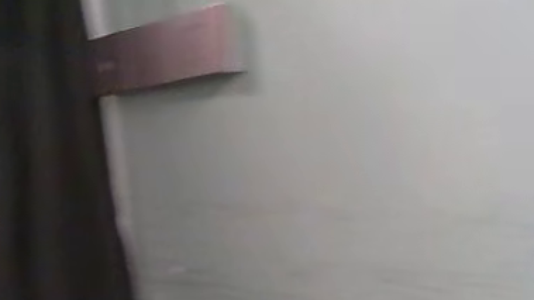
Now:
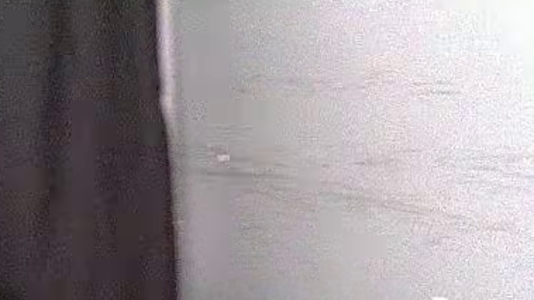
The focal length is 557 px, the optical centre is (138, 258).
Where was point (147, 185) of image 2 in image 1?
[113, 296]
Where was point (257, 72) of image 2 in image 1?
[198, 199]
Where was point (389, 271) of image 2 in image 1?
out of view
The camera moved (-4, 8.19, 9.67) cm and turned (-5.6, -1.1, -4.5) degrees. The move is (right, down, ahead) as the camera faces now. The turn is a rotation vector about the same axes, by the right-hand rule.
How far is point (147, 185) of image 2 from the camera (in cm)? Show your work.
Same point in image 1: (113, 296)
Lens distortion: small
With the camera's turn undone = (113, 296) rotated by (5.6, 1.1, 4.5) degrees = (123, 240)
Shift in y = 240 - 185 = 55 px
Pixels from centre = 240 - 258 = -18 px
Depth = (focal length × move down - pixels from centre × move ahead) / shift = (557 × 8.19 - (-18) × 9.67) / 55 = (4561.83 - (-174.06)) / 55 = 4735.89 / 55 = 86.1 cm
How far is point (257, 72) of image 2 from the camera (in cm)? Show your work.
Same point in image 1: (198, 199)
Lens distortion: small
With the camera's turn undone = (198, 199) rotated by (5.6, 1.1, 4.5) degrees = (217, 148)
Shift in y = 148 - 72 = 76 px
Pixels from centre = 148 - 258 = -110 px
Depth = (focal length × move down - pixels from centre × move ahead) / shift = (557 × 8.19 - (-110) × 9.67) / 76 = (4561.83 - (-1063.7)) / 76 = 5625.53 / 76 = 74.0 cm
